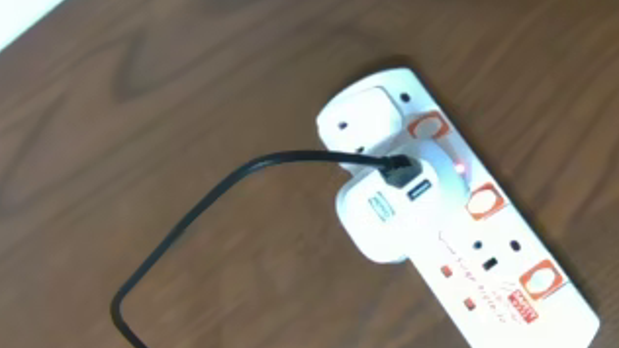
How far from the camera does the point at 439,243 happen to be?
34.9 cm

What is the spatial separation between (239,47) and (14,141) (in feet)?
0.615

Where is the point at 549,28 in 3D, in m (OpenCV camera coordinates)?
(0.147, -0.090, 0.375)

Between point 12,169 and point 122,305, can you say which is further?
point 12,169

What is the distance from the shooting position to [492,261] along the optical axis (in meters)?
0.338

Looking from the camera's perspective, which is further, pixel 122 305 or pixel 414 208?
pixel 122 305

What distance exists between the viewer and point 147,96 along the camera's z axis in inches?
18.58

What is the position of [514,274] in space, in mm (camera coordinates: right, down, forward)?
(111, 55, 332)

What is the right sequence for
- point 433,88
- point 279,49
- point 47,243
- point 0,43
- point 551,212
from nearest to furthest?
1. point 551,212
2. point 433,88
3. point 279,49
4. point 47,243
5. point 0,43

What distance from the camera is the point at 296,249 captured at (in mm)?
410

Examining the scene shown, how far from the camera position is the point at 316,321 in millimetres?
397

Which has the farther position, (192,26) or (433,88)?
(192,26)

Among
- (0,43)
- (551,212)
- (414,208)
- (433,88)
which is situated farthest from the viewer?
(0,43)

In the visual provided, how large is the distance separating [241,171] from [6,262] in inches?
7.54

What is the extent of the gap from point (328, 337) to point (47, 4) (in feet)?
1.094

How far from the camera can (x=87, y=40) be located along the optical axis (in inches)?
19.68

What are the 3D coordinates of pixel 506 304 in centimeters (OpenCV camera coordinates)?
(10.7, 7.1, 33.2)

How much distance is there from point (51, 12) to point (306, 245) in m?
0.273

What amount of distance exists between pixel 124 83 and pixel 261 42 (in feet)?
0.351

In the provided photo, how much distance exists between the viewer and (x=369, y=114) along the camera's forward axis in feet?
1.231

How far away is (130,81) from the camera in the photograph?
1.574ft

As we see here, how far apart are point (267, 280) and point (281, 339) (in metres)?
0.038

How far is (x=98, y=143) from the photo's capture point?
480 millimetres
